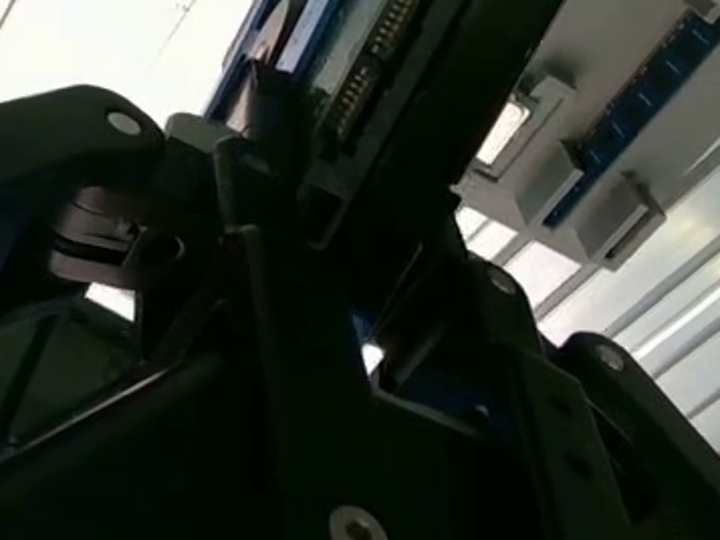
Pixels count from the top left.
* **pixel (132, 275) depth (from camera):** 107 millimeters.
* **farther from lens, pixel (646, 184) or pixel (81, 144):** Pixel (646, 184).
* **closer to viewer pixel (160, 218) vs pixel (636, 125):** Pixel (160, 218).
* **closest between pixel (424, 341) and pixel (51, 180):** Pixel (51, 180).
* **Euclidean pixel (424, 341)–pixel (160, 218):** 45 millimeters.
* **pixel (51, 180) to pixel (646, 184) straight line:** 335 millimeters.
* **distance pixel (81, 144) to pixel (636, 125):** 288 millimeters.
